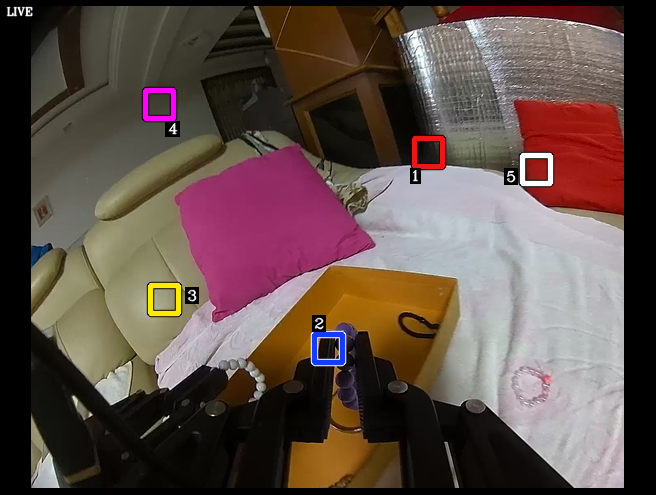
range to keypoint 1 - 95.7cm.
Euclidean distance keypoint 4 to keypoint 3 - 427.2cm.
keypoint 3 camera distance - 52.5cm.
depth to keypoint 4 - 299.9cm.
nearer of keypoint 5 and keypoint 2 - Keypoint 2.
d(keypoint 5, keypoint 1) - 50.1cm.
